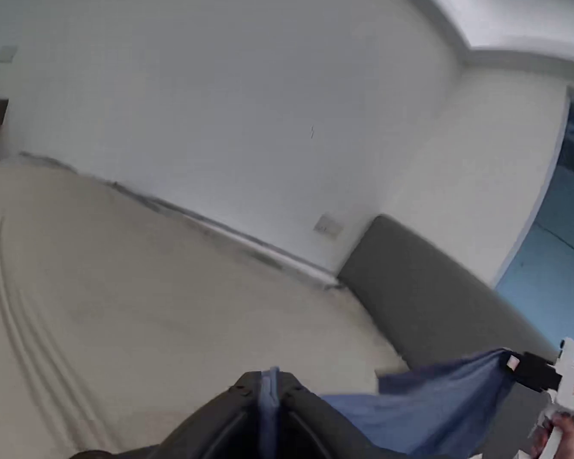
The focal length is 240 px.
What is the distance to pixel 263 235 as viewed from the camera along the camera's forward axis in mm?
1338

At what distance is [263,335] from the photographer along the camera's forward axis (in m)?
0.62

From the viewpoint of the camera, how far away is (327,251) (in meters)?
1.51

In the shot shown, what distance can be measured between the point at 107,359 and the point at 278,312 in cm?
56.0

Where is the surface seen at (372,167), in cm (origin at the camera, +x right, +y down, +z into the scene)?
(49.7, -37.6, 136.6)

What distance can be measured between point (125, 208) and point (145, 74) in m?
0.63

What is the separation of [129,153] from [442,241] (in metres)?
1.58

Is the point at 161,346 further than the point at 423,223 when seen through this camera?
No

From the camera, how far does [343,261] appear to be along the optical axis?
157.9 cm

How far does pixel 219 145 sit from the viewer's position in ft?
3.58

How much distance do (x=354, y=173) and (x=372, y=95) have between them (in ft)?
1.55

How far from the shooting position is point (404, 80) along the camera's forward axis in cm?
120.0

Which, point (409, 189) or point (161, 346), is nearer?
point (161, 346)

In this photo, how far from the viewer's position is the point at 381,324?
1.12 meters

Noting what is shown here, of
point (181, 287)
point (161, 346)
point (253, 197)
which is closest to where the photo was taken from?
point (161, 346)

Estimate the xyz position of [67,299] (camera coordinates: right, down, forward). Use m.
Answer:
(-0.447, 0.123, 0.348)

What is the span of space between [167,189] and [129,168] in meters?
0.22

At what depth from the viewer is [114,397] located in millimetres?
253

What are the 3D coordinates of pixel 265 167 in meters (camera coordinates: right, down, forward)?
(-0.104, -0.309, 1.197)

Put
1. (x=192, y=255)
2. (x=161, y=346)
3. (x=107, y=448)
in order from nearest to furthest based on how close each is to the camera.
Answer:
(x=107, y=448), (x=161, y=346), (x=192, y=255)

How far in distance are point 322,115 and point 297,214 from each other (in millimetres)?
547

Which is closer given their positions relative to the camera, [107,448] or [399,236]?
[107,448]

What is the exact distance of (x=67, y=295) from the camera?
35.5 centimetres
